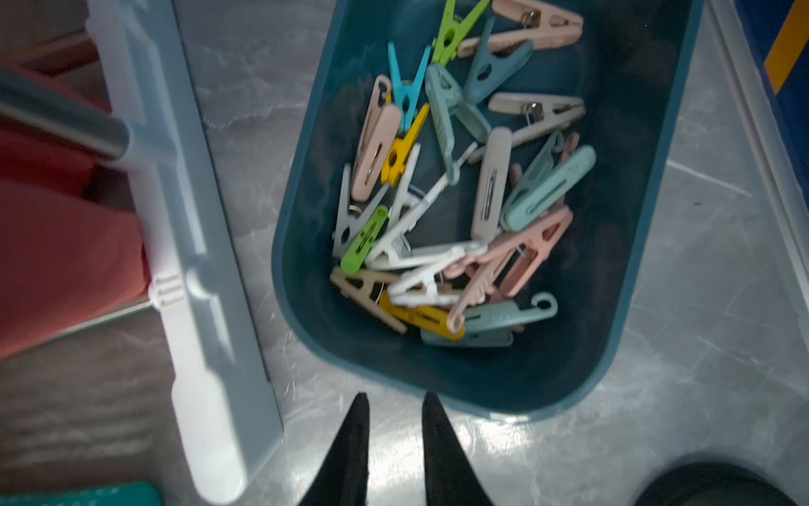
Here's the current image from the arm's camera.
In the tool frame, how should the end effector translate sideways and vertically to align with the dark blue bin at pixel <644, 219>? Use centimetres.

11.1 cm right / 4.2 cm up

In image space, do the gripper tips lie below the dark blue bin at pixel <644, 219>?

yes

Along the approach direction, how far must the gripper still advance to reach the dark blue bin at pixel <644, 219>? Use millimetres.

approx. 57 mm

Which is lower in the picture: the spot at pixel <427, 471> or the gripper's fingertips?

the spot at pixel <427, 471>

